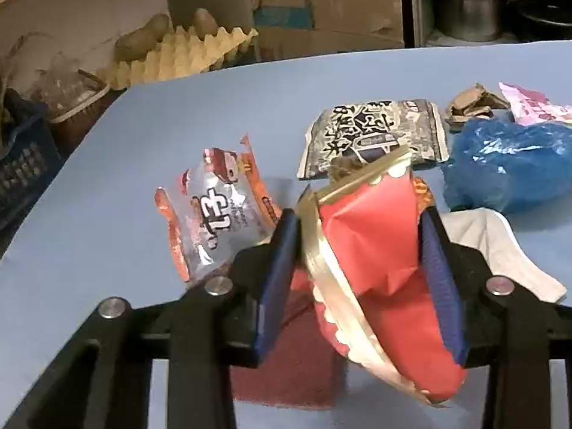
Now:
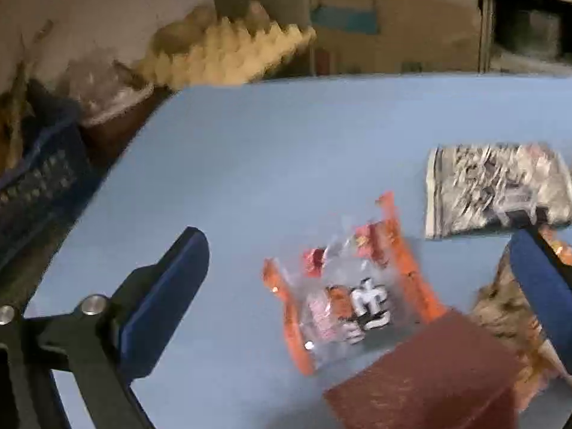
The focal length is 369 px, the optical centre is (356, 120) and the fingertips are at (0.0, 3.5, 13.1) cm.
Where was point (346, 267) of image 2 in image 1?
[198, 181]
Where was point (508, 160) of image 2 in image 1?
[379, 112]
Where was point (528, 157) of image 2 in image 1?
[398, 109]
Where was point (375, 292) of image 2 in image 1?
[217, 198]
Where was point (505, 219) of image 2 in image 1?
[362, 156]
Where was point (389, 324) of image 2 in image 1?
[232, 227]
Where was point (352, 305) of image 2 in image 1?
[202, 210]
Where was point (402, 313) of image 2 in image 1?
[249, 223]
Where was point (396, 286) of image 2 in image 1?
[246, 203]
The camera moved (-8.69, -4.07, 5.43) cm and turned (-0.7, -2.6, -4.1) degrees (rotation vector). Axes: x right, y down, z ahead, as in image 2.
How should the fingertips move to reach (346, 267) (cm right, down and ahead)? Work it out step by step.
Match in image 1: (198, 181)
Lens distortion: too large to triangulate
Depth by eye ≈ 16.4 cm
Right of the camera ≈ -0.5 cm
Down from the camera ≈ 6.9 cm
From the fingertips = (right, down, depth) - fingertips = (-0.5, 6.9, 16.4) - (0.0, 3.5, 13.1) = (-0.5, 3.4, 3.3) cm
Between the fingers? no
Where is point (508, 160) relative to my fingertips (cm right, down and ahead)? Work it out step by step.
Match in image 1: (379, 112)
Lens distortion: too large to triangulate
Depth by eye ≈ 27.9 cm
Right of the camera ≈ 12.2 cm
Down from the camera ≈ 3.2 cm
From the fingertips = (right, down, depth) - fingertips = (12.2, 3.2, 27.9) - (0.0, 3.5, 13.1) = (12.2, -0.3, 14.8) cm
Between the fingers? no
